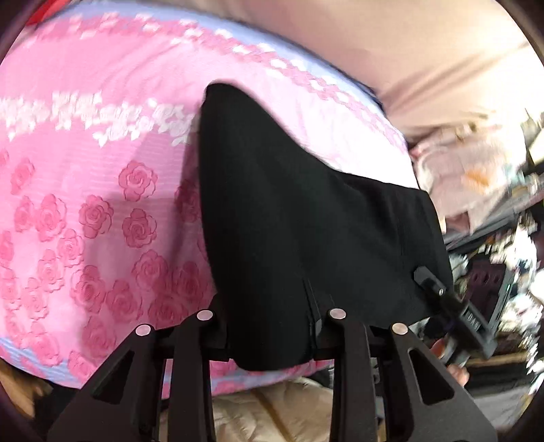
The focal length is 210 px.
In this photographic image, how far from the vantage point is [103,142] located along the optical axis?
0.145m

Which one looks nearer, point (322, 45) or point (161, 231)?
point (161, 231)

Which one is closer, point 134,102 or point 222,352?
point 222,352

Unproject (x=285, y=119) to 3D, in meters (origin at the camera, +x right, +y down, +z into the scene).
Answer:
(0.021, -0.157, 0.298)

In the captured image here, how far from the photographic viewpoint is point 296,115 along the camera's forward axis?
1.048ft

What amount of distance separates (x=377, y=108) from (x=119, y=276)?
2.627 feet

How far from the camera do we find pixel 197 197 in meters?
0.187

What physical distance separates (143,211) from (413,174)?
77.2 cm

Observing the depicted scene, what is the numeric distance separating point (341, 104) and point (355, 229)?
1.295 ft

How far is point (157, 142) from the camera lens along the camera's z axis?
0.587 ft

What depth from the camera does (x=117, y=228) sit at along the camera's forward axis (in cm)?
13.8

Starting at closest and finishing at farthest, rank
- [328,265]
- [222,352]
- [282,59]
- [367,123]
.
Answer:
[222,352]
[328,265]
[282,59]
[367,123]

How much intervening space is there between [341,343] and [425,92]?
745 mm

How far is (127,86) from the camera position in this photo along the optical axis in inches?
6.73

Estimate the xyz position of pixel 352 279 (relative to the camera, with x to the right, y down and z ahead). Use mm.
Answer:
(69, 51, 168)

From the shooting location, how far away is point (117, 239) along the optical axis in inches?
5.35

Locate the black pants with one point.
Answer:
(299, 218)

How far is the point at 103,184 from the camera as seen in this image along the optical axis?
0.455 ft

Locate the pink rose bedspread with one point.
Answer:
[88,176]
